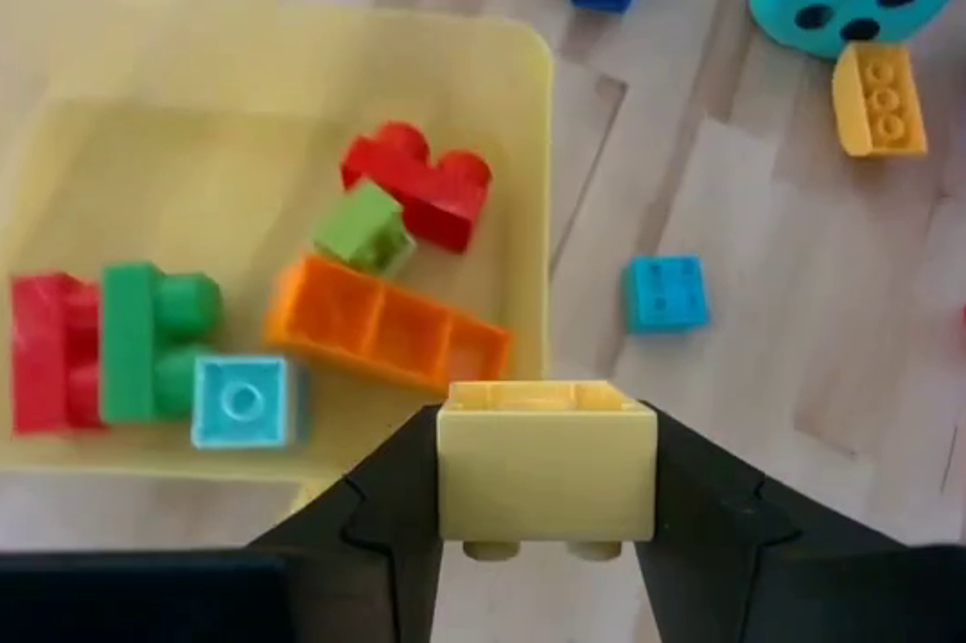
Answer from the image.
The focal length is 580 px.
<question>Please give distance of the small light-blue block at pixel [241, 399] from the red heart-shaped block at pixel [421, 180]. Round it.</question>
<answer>I get 12 centimeters.</answer>
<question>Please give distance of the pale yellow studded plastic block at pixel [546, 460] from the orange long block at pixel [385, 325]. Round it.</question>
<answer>I get 16 centimeters.</answer>
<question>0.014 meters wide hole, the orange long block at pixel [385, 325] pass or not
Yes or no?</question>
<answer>No</answer>
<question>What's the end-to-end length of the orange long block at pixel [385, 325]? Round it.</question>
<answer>10 centimeters or so.</answer>
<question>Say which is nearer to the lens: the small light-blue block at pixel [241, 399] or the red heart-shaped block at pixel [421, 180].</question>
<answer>The nearer one is the small light-blue block.</answer>
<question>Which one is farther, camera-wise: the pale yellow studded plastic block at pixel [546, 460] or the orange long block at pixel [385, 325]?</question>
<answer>The orange long block is further.</answer>
